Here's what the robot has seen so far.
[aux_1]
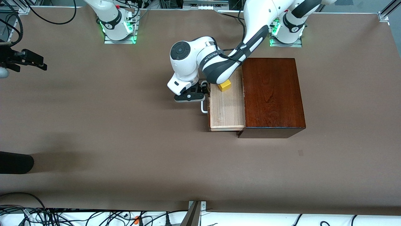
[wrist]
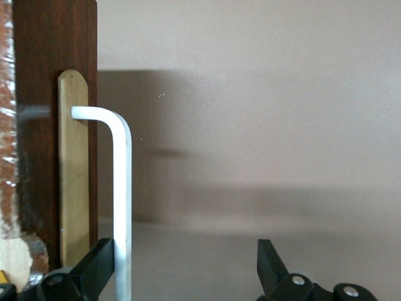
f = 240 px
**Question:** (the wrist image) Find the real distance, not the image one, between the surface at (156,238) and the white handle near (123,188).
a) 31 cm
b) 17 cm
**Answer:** b) 17 cm

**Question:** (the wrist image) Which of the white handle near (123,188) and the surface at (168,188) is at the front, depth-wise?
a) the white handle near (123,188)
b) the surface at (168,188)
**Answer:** a) the white handle near (123,188)

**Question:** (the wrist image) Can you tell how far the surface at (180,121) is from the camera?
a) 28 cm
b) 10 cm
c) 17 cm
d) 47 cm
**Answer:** a) 28 cm

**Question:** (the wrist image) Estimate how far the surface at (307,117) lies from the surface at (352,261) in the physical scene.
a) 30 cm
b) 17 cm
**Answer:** b) 17 cm

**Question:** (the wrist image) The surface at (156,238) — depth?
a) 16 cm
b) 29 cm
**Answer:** b) 29 cm

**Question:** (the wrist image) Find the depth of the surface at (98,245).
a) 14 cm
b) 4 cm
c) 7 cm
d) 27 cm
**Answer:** a) 14 cm

